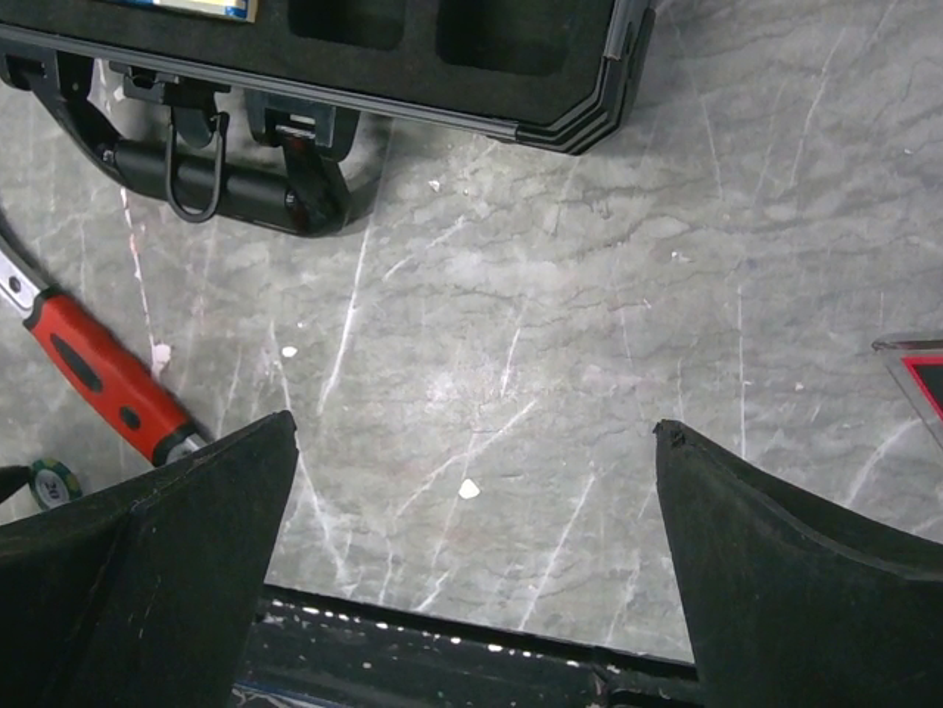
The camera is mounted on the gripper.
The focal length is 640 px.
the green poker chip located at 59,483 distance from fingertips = 0.348 metres
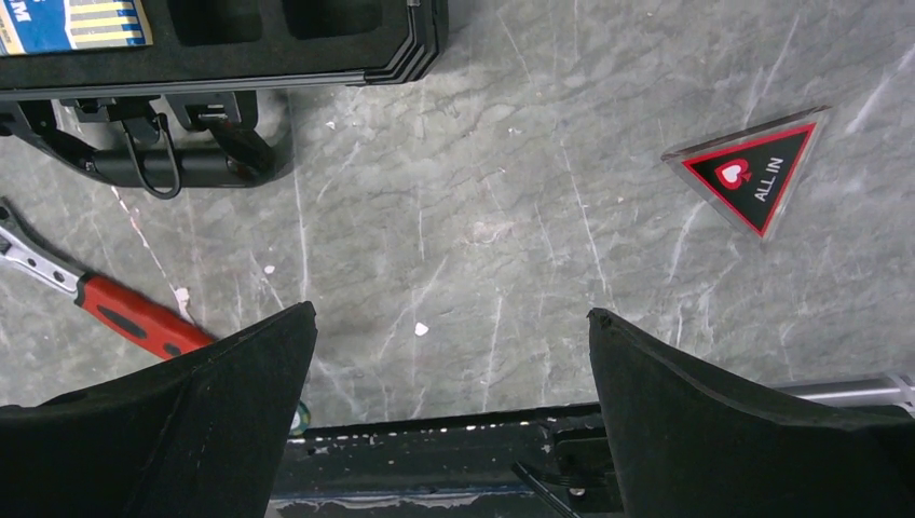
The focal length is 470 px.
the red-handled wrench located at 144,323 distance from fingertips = 0.285 metres
